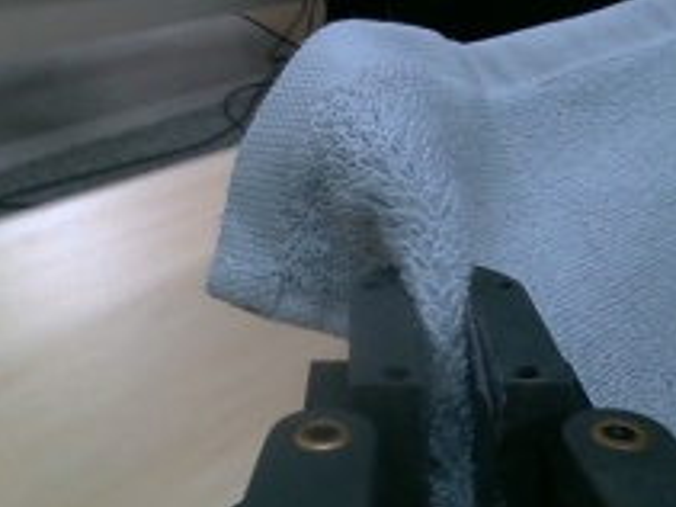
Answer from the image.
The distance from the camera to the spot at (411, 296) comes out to 4.3 inches.
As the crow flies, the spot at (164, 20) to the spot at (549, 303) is 66.6 inches.
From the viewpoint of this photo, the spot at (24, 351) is 12.9 inches away.
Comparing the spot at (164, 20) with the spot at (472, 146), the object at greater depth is the spot at (164, 20).
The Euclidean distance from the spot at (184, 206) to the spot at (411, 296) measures 13.3 inches.
